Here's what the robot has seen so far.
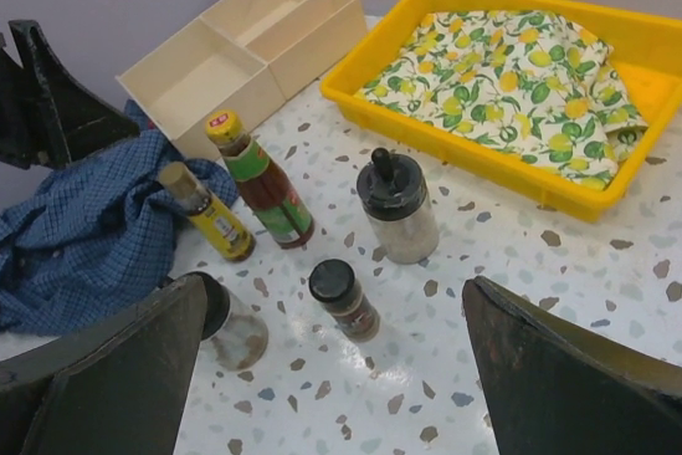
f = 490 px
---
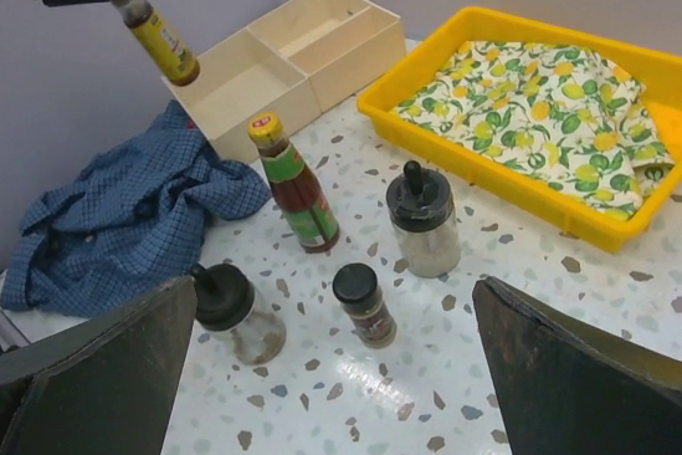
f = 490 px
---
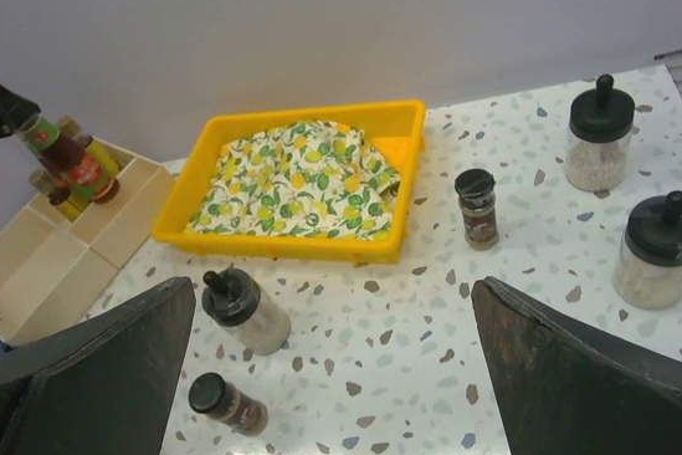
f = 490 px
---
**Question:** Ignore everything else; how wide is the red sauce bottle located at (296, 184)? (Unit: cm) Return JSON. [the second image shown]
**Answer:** {"value_cm": 4.7}

